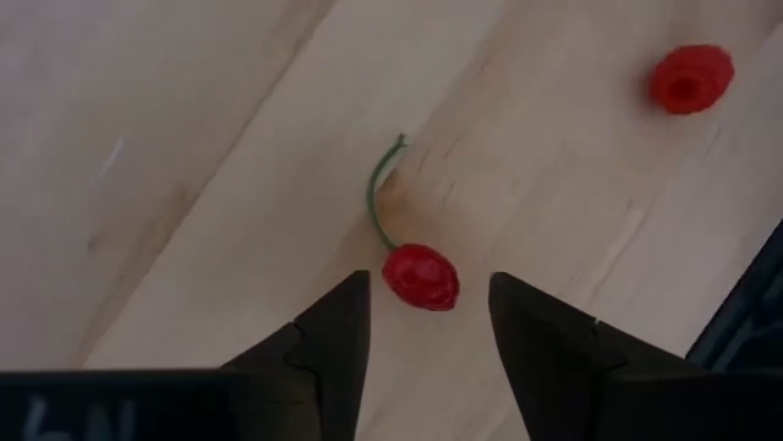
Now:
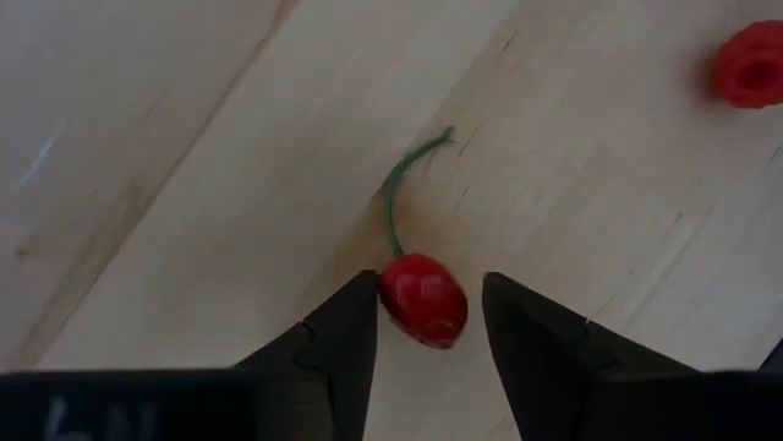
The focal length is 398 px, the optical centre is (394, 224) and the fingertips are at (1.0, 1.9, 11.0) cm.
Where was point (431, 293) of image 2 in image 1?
[426, 273]
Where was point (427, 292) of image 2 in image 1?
[422, 271]
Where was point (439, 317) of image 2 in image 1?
[434, 289]
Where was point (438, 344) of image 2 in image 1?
[435, 309]
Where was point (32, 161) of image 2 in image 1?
[100, 167]
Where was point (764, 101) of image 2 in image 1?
[690, 109]
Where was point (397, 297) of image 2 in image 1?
[395, 277]
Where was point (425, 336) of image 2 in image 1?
[422, 304]
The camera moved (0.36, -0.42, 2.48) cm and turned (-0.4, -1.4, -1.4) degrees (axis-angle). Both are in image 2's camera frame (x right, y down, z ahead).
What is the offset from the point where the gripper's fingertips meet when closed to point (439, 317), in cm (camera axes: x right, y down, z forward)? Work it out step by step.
Same point in image 1: (434, 289)
Lens distortion: small
With the camera's turn undone = (434, 289) rotated by (0.4, 1.4, 1.4) degrees = (442, 287)
Disparity in y = 287 - 317 = -30 px
Pixels from centre = 287 - 224 = 63 px
Depth = (focal length * move down - pixels from centre * move ahead) / disparity = (398 * (-0.42) - 63 * 2.48) / (-30) = (-167.16 - 156.24) / (-30) = -323.4 / (-30) = 10.8 cm
Right of the camera = (x - centre x) * depth / focal length = (439 - 394) * 10.8 / 398 = 1.2 cm
Down from the camera = (y - centre y) * depth / focal length = (317 - 224) * 10.8 / 398 = 2.5 cm
From the fingertips = (right, down, depth) - fingertips = (1.2, 2.5, 10.8) - (1.0, 1.9, 11.0) = (0.2, 0.6, -0.2) cm
Between the fingers? yes
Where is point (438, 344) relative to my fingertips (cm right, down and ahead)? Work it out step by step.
Same point in image 1: (435, 309)
Lens distortion: small
With the camera's turn undone = (435, 309) rotated by (0.4, 1.4, 1.4) degrees = (443, 307)
Disparity in y = 307 - 344 = -37 px
Pixels from centre = 307 - 224 = 83 px
Depth = (focal length * move down - pixels from centre * move ahead) / disparity = (398 * (-0.42) - 83 * 2.48) / (-37) = (-167.16 - 205.84) / (-37) = -373 / (-37) = 10.1 cm
Right of the camera = (x - centre x) * depth / focal length = (438 - 394) * 10.1 / 398 = 1.1 cm
Down from the camera = (y - centre y) * depth / focal length = (344 - 224) * 10.1 / 398 = 3.0 cm
From the fingertips = (right, down, depth) - fingertips = (1.1, 3.0, 10.1) - (1.0, 1.9, 11.0) = (0.1, 1.1, -0.9) cm
Between the fingers? yes
